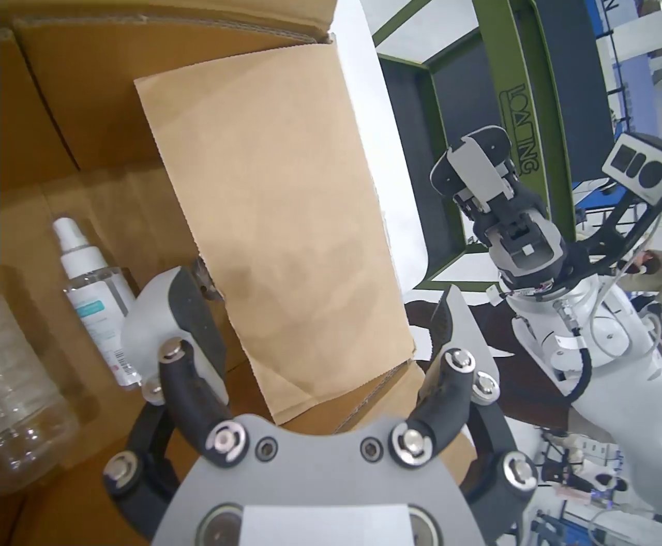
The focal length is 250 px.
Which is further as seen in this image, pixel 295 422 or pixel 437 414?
pixel 295 422

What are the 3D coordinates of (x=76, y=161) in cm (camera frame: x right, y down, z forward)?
(-18.6, -8.7, 17.3)

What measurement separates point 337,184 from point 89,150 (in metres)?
0.183

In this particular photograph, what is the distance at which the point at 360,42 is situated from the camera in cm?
38.9

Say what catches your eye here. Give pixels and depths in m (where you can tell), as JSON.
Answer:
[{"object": "white spray bottle", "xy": [90, 305], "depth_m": 0.175}, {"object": "clear plastic bottle", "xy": [26, 393]}]

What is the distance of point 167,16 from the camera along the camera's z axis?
9.9cm

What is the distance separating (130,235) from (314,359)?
195mm

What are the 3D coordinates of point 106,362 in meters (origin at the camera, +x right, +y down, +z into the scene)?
(-0.171, 0.069, 0.187)

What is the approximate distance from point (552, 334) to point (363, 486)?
0.925 feet

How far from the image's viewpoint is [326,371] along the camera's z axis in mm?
177

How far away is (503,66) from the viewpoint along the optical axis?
409 millimetres

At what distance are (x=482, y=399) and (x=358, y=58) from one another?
502 millimetres

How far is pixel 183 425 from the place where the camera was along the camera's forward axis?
0.062 meters

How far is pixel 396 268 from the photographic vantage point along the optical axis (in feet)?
1.444

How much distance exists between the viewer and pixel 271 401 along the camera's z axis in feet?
0.555

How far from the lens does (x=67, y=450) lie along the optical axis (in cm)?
18.1

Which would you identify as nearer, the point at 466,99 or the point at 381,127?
the point at 381,127

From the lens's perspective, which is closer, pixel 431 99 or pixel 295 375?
pixel 295 375
